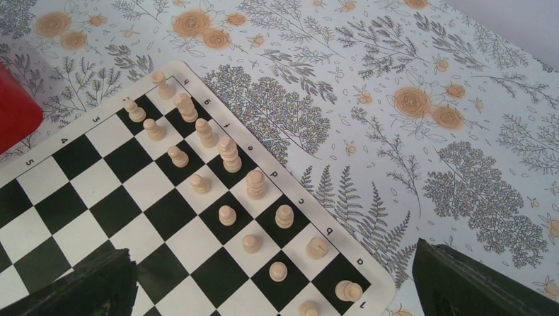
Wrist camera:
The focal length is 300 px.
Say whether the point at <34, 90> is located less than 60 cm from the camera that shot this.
Yes
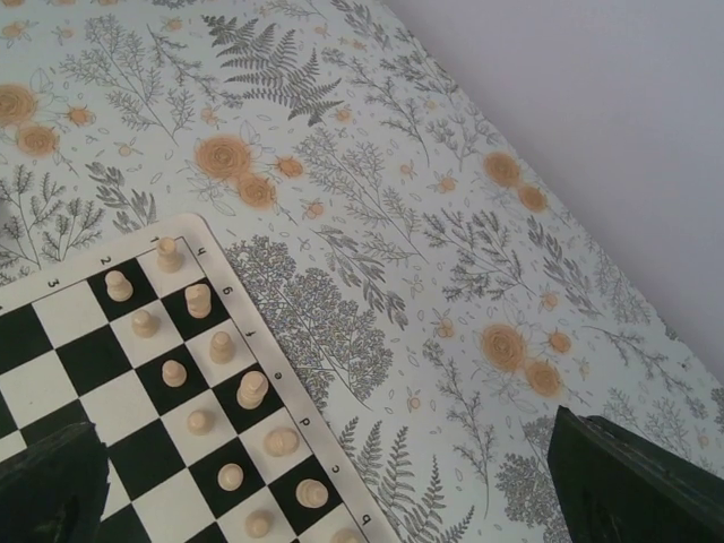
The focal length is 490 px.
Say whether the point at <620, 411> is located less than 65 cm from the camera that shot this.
Yes
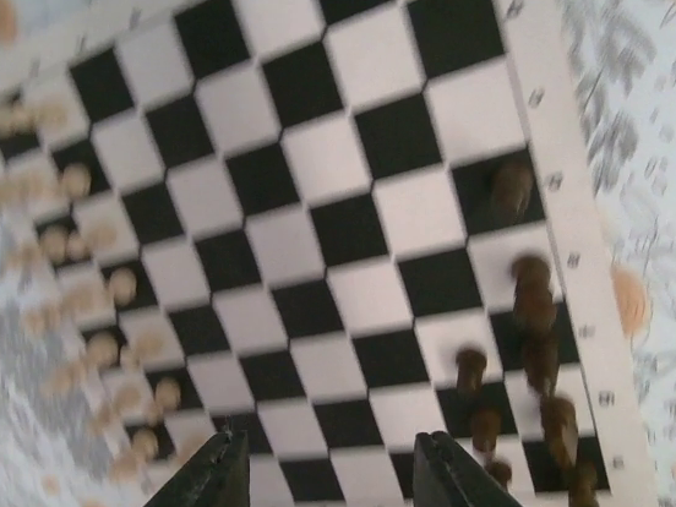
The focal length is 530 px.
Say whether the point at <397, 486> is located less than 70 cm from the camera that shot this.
Yes
